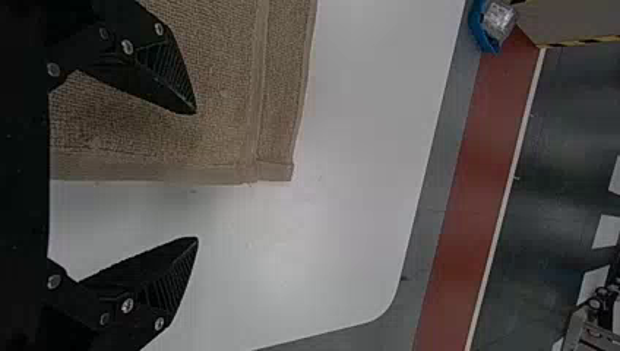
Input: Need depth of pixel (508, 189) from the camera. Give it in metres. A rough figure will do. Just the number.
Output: 2.6
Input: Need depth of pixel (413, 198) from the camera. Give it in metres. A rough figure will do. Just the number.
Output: 0.4
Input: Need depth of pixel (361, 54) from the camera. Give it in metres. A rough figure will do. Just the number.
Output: 0.3
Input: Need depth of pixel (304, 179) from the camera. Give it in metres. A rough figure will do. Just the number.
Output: 0.3
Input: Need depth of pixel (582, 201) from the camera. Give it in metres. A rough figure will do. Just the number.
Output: 4.2
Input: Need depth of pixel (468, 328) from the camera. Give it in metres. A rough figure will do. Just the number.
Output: 2.6
